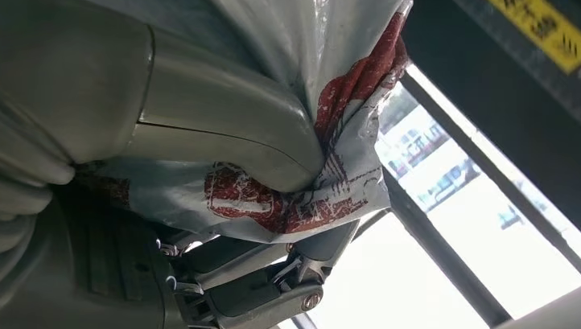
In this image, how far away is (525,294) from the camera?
1.558 meters

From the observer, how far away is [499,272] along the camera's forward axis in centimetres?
160.4

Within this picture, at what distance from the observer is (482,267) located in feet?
5.360

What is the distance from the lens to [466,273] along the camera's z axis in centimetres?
164.3

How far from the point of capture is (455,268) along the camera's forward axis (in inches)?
65.44

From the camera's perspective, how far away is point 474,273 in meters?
1.646

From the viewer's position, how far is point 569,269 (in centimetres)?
149.6

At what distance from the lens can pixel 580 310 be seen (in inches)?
52.32
